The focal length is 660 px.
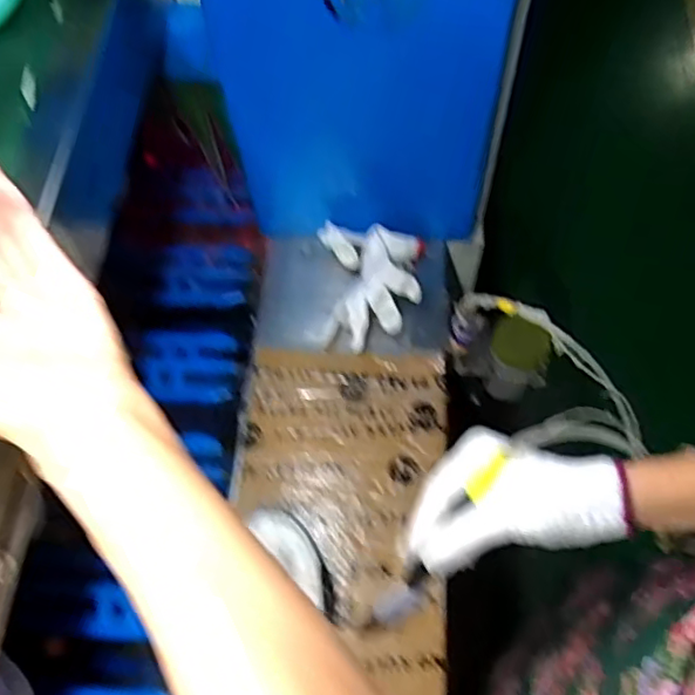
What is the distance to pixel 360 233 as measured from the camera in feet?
2.859

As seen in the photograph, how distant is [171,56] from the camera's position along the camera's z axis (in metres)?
0.673

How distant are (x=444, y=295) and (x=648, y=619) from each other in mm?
457

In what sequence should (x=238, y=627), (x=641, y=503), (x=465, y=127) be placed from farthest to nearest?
(x=465, y=127)
(x=641, y=503)
(x=238, y=627)

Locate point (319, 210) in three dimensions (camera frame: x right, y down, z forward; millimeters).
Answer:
(-35, -174, 865)

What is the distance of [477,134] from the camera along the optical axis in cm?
79.7

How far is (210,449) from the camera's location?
2.581 ft

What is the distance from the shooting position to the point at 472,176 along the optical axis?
0.852m

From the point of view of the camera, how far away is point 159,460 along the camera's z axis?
30.5cm

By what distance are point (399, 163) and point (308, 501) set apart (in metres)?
0.420

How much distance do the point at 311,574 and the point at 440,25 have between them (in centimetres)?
55.0

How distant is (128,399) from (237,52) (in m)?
0.462

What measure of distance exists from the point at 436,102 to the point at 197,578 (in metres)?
0.614

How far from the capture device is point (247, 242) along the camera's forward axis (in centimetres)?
102.0

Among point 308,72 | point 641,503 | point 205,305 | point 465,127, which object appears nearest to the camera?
point 641,503

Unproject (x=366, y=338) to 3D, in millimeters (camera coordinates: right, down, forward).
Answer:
(24, -9, 810)

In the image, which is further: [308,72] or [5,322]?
[308,72]

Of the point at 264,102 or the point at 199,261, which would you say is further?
the point at 199,261

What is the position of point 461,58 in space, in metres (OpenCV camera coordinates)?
(0.117, -0.293, 0.691)

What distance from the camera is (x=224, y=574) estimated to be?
0.290 m

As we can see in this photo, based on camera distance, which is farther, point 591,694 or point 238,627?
point 591,694

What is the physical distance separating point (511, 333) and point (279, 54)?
41.0 cm

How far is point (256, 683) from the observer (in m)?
0.270
